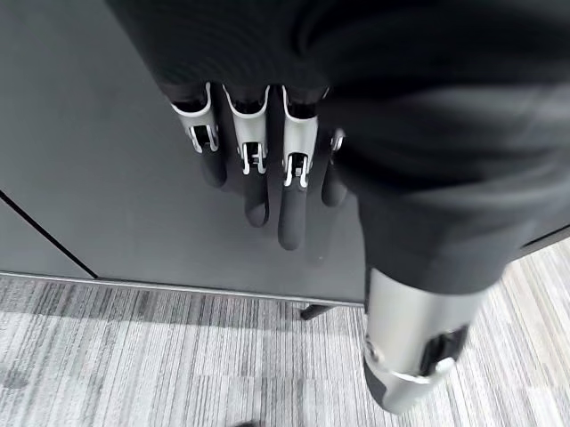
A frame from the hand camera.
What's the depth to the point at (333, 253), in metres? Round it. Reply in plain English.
The estimated depth of the point at (333, 253) from the camera is 0.24 metres.

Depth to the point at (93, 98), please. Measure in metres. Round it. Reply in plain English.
The point at (93, 98) sits 0.12 metres from the camera.

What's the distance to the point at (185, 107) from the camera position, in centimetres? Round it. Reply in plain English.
From where the picture was taken, the point at (185, 107) is about 11 centimetres away.

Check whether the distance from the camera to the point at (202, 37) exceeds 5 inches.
No.

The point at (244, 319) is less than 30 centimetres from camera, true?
No.

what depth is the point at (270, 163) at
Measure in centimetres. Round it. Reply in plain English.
The z-distance from the camera to the point at (270, 163) is 15 centimetres.

